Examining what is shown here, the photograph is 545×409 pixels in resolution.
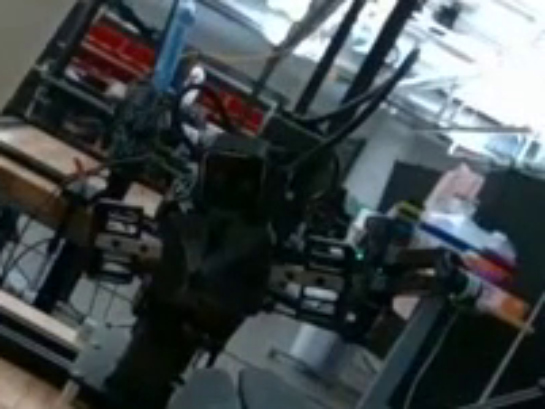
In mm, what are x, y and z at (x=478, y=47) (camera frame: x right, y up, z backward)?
(1135, 878, -5215)

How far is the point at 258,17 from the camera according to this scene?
5.221 m

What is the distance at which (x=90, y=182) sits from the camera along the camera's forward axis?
1917mm

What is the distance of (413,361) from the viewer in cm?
420.8

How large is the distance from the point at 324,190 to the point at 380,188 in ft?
15.509

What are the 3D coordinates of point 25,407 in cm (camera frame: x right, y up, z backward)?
(-19.5, -16.0, -66.5)

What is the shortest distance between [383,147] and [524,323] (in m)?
1.692

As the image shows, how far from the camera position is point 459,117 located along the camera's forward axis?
5302mm

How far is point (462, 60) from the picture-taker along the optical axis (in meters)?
5.254

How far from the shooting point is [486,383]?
160.51 inches

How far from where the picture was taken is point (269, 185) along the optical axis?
627 millimetres

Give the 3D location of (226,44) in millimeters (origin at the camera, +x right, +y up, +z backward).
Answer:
(-293, 934, -5256)

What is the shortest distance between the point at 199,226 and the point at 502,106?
486.6 cm

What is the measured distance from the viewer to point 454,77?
17.402 feet

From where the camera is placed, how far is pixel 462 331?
4.257 meters
